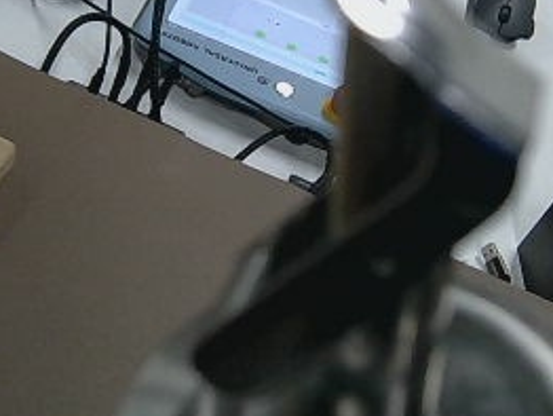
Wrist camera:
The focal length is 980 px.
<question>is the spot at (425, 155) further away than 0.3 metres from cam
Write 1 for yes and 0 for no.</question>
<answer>0</answer>
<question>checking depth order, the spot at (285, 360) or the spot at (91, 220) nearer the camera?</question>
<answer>the spot at (285, 360)</answer>
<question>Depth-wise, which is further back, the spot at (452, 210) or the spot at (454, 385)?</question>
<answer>the spot at (454, 385)</answer>
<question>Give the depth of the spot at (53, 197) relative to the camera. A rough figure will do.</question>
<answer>0.49 metres</answer>
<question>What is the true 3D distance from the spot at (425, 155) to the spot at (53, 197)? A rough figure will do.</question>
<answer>0.37 metres</answer>
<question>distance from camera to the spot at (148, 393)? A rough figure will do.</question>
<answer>0.23 metres</answer>
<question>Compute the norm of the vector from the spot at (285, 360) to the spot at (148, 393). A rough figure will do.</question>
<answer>0.06 metres</answer>
